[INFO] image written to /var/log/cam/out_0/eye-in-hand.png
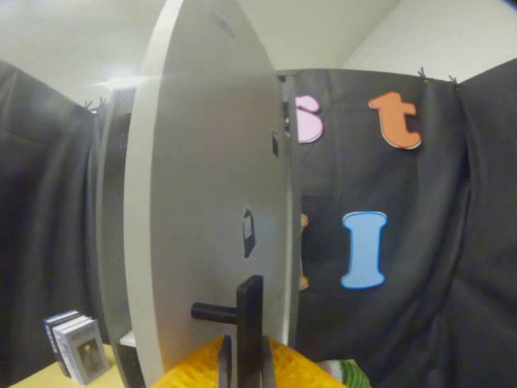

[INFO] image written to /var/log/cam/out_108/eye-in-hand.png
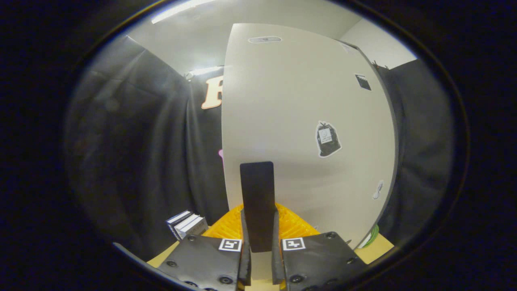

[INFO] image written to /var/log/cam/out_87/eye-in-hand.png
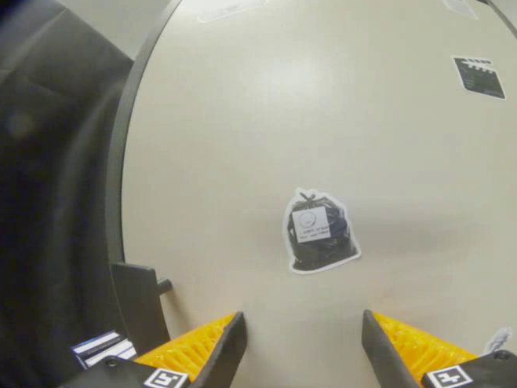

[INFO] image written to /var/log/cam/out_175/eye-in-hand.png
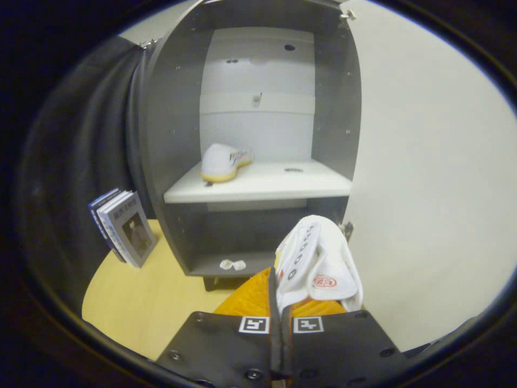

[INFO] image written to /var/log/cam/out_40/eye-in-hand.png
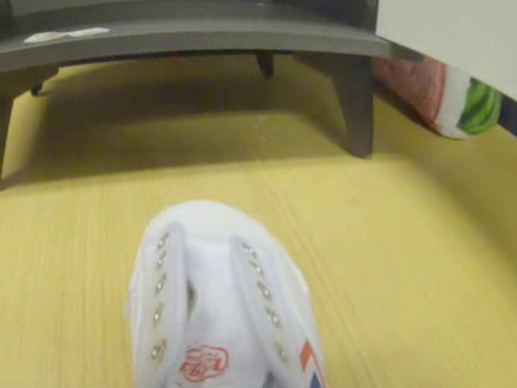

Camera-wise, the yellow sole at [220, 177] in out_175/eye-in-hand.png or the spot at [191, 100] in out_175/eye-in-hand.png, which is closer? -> the yellow sole at [220, 177] in out_175/eye-in-hand.png
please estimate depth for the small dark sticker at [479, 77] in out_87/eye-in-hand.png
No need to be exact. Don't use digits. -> one hundred thirty-four millimetres
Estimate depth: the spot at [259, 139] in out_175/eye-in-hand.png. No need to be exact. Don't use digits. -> four hundred ninety-three millimetres
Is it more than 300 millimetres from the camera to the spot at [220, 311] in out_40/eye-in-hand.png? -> no
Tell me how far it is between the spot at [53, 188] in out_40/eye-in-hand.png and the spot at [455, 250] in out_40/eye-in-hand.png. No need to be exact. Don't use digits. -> three hundred eleven millimetres
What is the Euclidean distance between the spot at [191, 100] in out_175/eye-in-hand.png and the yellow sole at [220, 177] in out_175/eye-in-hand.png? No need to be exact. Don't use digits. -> two hundred fifty-nine millimetres
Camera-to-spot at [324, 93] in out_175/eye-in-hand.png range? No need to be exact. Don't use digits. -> three hundred seventy-nine millimetres
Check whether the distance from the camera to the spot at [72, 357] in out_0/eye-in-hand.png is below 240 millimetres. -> no
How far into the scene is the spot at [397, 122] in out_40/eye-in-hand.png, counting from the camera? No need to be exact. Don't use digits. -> four hundred eighty-five millimetres
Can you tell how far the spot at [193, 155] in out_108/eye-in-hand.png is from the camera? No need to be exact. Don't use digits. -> eight hundred ten millimetres
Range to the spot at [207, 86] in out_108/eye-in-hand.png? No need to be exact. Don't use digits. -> nine hundred forty-nine millimetres
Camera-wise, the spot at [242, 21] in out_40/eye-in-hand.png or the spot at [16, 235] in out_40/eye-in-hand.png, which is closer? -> the spot at [16, 235] in out_40/eye-in-hand.png
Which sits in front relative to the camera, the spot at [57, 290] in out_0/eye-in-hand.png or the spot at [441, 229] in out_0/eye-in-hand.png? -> the spot at [441, 229] in out_0/eye-in-hand.png
